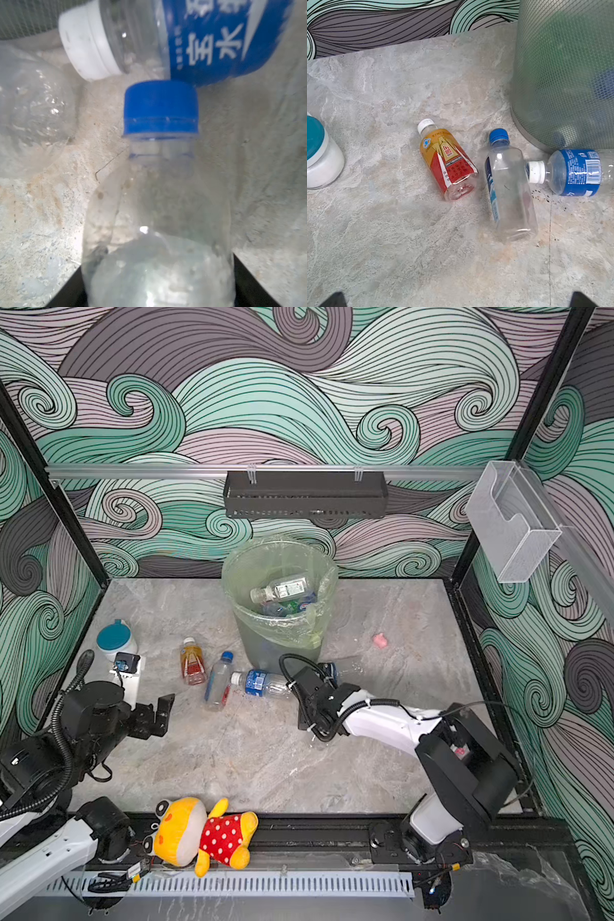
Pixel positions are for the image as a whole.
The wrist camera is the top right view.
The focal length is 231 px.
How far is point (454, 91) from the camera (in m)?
0.467
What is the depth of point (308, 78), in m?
0.514
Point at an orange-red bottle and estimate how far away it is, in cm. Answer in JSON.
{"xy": [448, 162], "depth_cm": 32.3}
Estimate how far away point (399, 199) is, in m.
0.365
